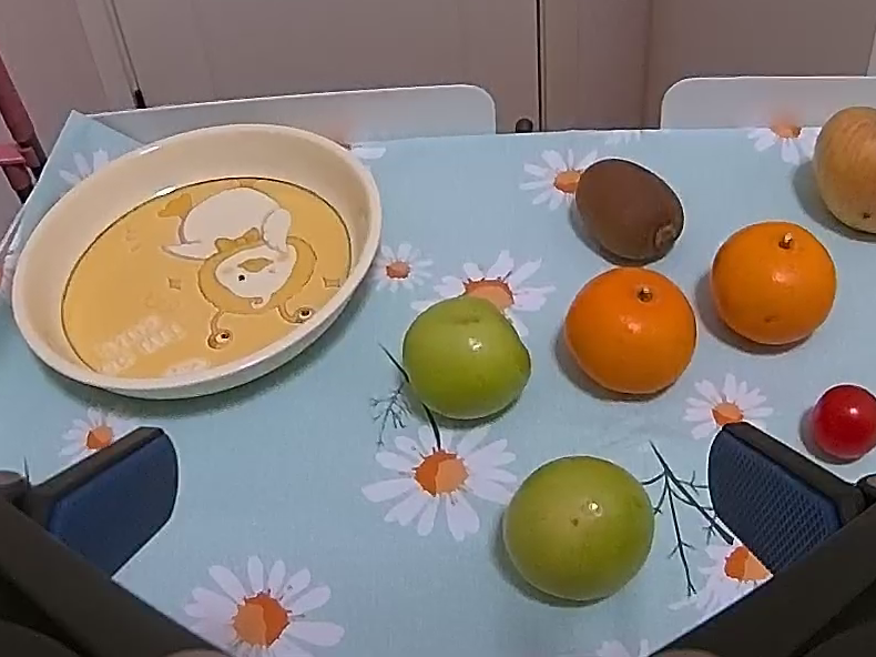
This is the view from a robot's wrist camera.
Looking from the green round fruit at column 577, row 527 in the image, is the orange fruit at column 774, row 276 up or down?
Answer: Up
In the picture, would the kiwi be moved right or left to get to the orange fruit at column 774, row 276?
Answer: Right
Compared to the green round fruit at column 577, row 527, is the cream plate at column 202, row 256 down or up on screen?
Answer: Up
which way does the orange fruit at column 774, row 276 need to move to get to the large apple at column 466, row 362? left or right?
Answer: Left
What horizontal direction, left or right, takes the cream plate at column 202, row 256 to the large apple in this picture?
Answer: Right
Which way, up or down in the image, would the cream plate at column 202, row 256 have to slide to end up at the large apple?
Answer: Down
